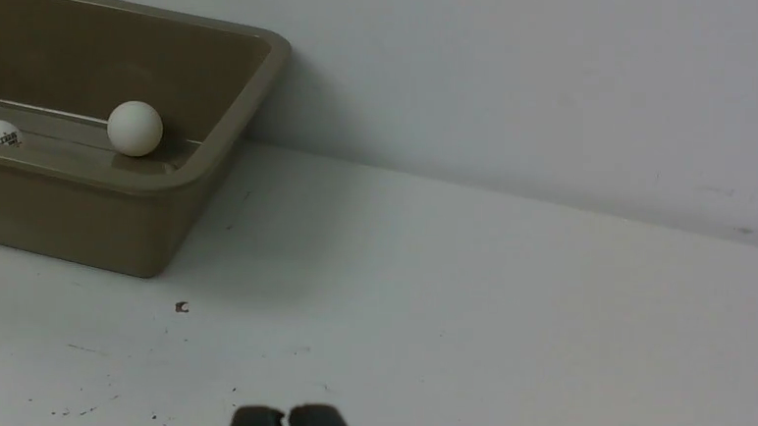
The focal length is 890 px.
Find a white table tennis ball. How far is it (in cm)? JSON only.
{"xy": [135, 126], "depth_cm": 63.8}
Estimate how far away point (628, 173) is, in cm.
62.6
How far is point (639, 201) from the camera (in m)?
0.635
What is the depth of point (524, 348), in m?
0.517
